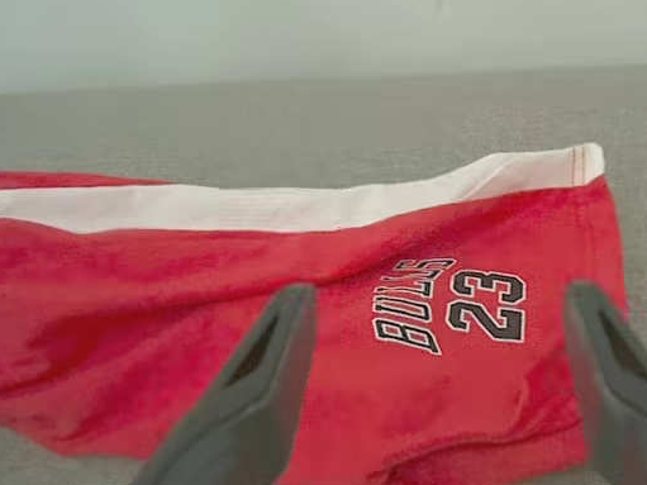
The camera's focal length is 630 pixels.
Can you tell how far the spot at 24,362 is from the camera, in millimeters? approximately 257 millimeters
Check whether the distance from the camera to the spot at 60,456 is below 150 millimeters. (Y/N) N
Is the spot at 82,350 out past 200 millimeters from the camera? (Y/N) Y
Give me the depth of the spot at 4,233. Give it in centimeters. approximately 27.6 centimeters
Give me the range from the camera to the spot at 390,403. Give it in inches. approximately 8.3 inches
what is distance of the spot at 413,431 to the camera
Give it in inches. approximately 7.9 inches
